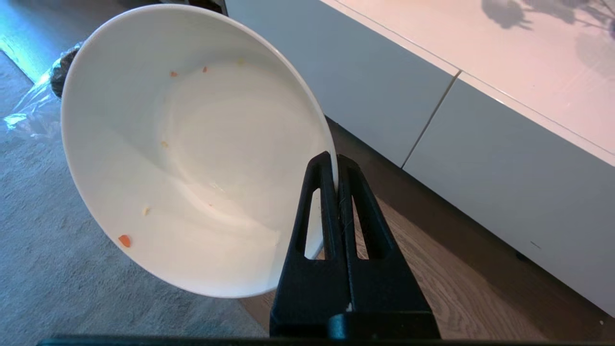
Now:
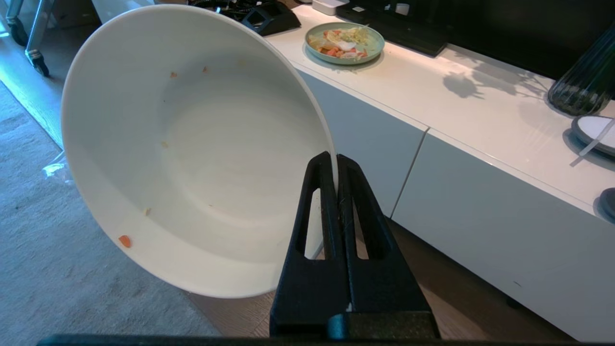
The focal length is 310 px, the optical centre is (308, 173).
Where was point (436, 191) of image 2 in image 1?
[458, 144]
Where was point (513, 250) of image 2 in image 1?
[538, 213]
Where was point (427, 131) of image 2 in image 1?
[458, 76]
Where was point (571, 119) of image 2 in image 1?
out of view
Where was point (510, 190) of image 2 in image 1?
[552, 151]
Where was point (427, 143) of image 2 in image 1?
[455, 90]
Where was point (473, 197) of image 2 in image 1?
[503, 155]
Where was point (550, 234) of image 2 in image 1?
[589, 202]
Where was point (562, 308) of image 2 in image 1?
[580, 271]
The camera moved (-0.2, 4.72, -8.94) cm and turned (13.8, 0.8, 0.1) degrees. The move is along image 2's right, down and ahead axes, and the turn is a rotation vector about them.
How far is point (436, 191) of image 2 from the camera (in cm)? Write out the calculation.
Same point in image 1: (458, 144)
Lens distortion: small
With the camera's turn undone = (458, 144) rotated by (-13.8, -0.8, -0.1) degrees = (454, 219)
Disparity in y = 219 - 191 = 28 px
Pixels from centre = 219 - 173 = 46 px
Depth = (focal length * move down - pixels from centre * move ahead) / disparity = (310 * 4.72 - 46 * (-8.94)) / 28 = (1463.2 - (-411.24)) / 28 = 1874.44 / 28 = 66.9 cm
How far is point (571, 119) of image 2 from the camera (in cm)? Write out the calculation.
Same point in image 1: out of view, so can't triangulate
Depth by eye ≈ 64.3 cm
